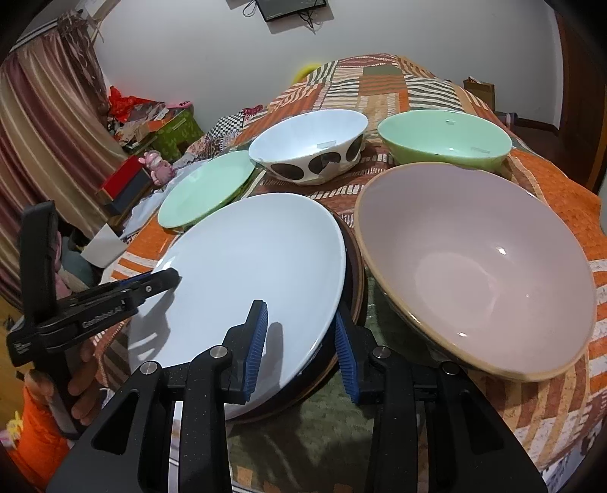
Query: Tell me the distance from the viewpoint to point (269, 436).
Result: 0.099 m.
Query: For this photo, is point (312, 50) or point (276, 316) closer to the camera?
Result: Point (276, 316).
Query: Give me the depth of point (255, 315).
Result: 0.098 m.
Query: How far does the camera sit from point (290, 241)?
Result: 0.157 m.
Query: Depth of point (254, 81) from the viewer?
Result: 1.331 m.
